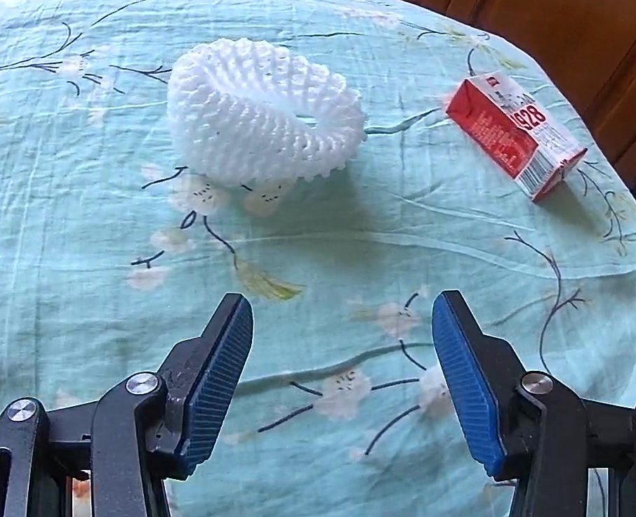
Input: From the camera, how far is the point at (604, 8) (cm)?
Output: around 49.8 cm
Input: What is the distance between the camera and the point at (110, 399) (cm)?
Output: around 7.6 cm
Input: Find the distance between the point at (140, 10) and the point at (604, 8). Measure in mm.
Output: around 678 mm
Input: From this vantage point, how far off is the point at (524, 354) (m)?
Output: around 0.182 m
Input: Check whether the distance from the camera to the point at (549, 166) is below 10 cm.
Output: no
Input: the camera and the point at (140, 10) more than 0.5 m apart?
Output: no
